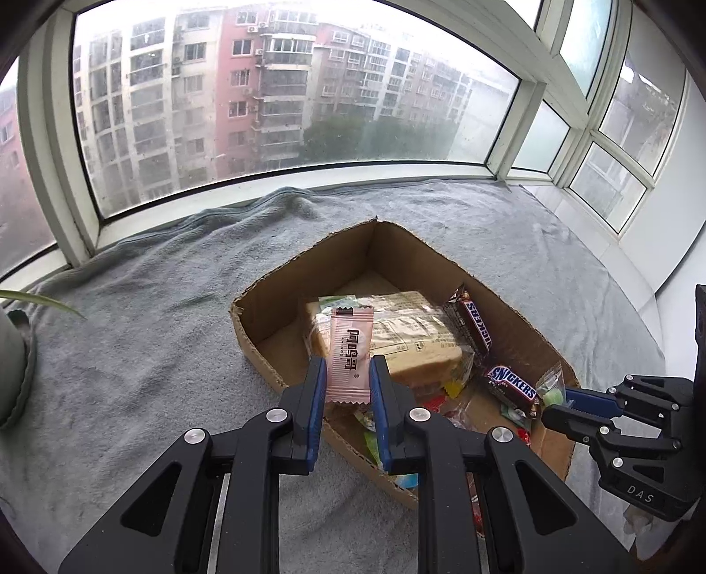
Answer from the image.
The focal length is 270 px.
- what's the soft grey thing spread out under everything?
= a grey blanket or cloth
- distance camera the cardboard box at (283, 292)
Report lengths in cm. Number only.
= 19.7
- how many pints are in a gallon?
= there are 8 pints in a gallon.
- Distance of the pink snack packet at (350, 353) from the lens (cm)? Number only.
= 13.0
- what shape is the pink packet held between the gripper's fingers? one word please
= rectangular
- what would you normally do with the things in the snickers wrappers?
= eat them as a snack
